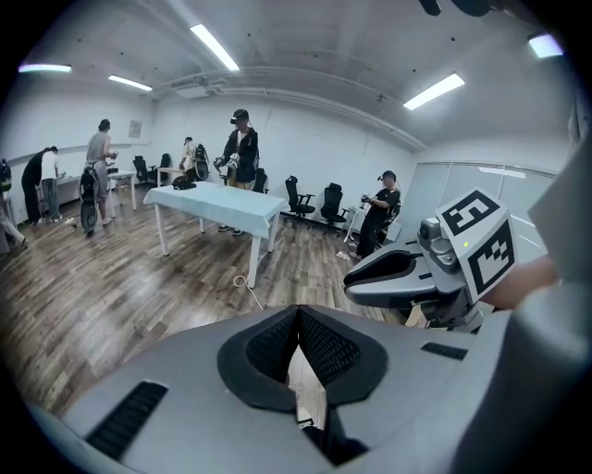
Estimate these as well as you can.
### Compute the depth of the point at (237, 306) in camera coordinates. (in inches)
41.0 inches

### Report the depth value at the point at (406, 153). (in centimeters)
280.8 centimeters

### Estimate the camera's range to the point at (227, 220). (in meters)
0.970 meters

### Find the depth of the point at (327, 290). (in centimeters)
152.8 centimeters

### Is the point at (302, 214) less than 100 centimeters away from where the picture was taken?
No

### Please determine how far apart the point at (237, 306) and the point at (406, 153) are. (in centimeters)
474.0 centimeters

